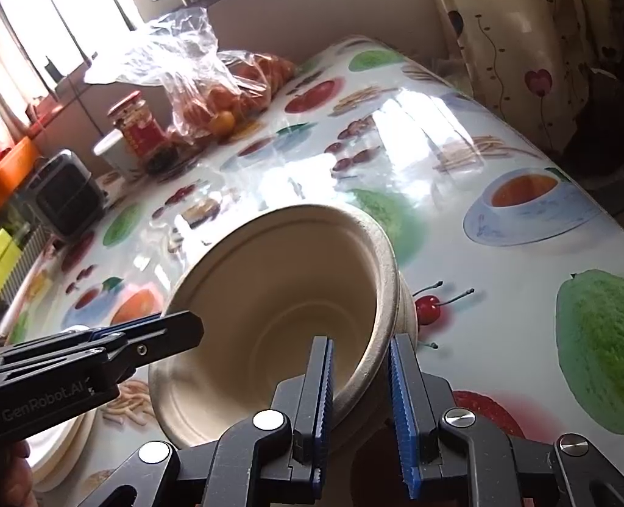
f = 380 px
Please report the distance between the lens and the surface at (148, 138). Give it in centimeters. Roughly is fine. 53 cm or so.
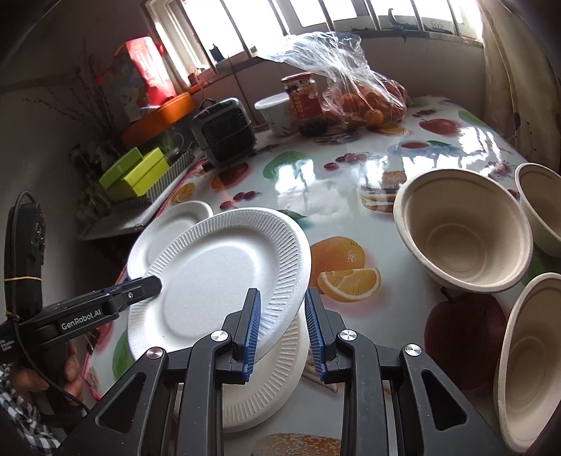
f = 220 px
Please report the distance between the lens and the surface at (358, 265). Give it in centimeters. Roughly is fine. 18 cm or so.
